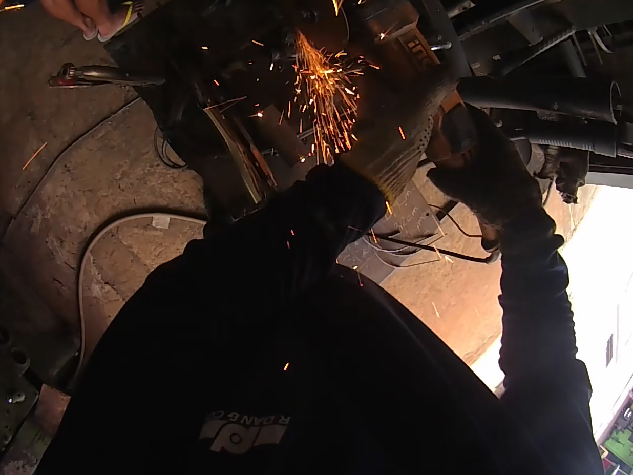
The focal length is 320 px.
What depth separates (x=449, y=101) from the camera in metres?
0.265

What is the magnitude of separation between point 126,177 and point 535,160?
1.385 metres

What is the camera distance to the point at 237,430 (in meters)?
0.150

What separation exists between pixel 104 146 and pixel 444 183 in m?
1.334

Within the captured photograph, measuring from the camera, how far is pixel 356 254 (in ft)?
2.711

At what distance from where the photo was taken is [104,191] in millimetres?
1117

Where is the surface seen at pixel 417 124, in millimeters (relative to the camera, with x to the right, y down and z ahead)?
(84, -93, 239)

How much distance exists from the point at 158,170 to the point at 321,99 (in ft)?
3.509

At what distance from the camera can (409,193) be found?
83.3 centimetres

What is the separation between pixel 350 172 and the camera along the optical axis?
0.837 ft

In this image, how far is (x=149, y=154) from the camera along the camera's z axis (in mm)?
1135

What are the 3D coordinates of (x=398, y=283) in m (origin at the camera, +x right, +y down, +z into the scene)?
(0.403, 0.224, 1.505)

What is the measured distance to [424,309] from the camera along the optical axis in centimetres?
163.6

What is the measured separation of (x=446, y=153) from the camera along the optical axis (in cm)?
29.1

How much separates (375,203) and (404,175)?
0.035 m

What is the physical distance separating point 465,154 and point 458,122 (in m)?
0.035

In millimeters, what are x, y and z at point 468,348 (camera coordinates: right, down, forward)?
(1114, 791, 2001)

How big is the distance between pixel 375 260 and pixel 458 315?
1281 millimetres
